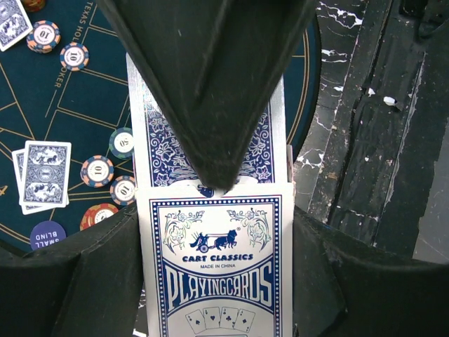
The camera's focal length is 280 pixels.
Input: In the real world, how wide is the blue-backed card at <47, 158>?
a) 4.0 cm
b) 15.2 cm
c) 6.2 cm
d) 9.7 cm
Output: c) 6.2 cm
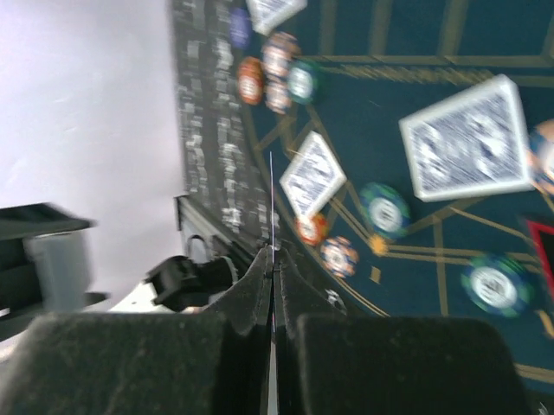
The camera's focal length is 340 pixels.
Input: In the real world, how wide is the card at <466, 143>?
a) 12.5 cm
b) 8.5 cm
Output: b) 8.5 cm
